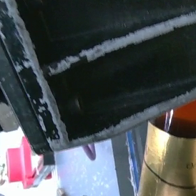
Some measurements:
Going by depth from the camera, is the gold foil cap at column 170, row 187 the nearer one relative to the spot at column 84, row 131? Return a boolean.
False

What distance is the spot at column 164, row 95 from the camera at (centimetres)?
9 centimetres

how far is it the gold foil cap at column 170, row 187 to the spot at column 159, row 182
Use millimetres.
5 millimetres

